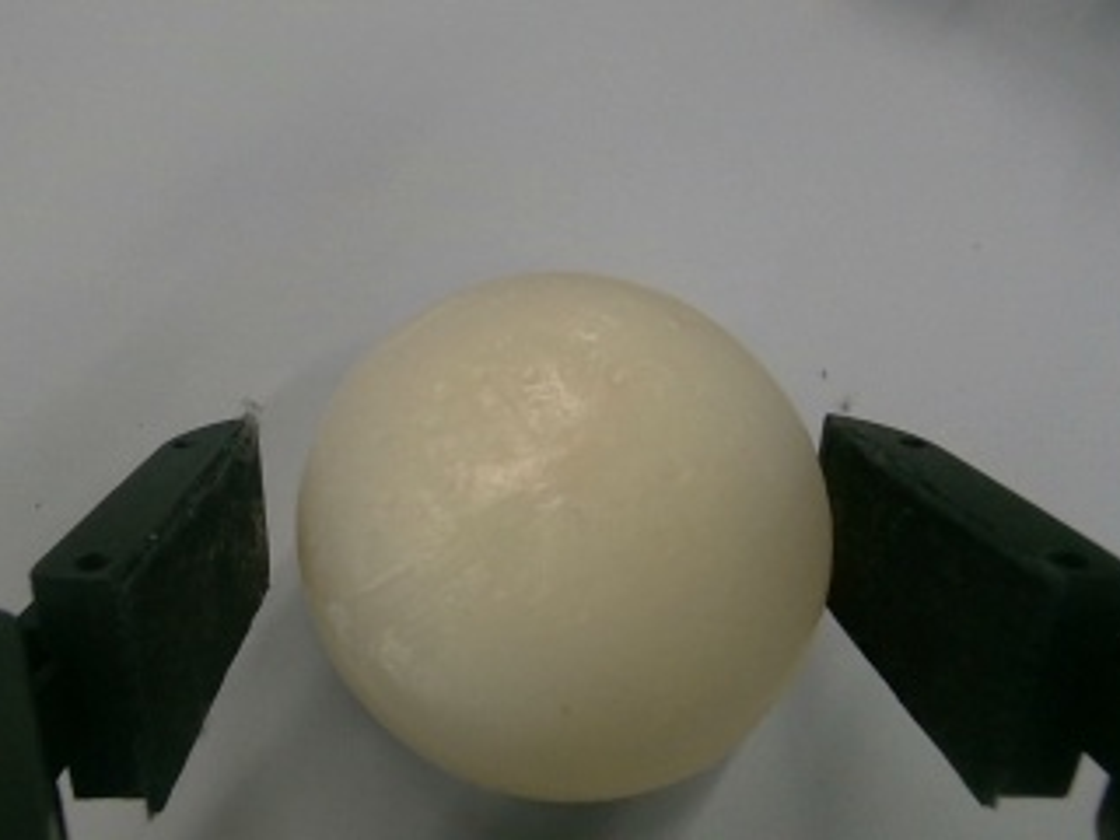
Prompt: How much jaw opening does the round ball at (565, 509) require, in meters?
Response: 0.06 m

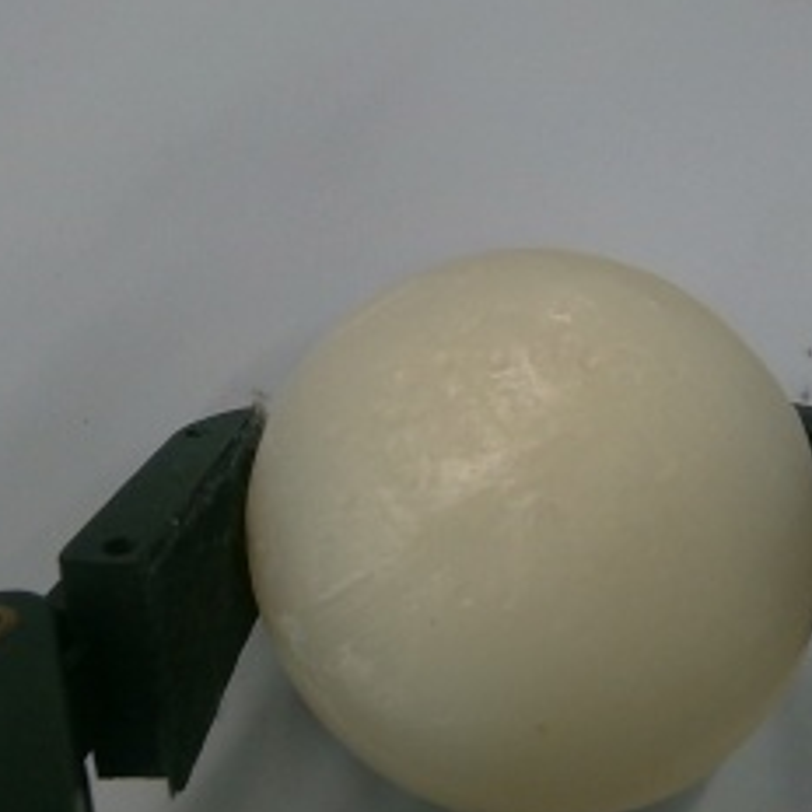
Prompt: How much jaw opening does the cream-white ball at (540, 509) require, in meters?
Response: 0.06 m

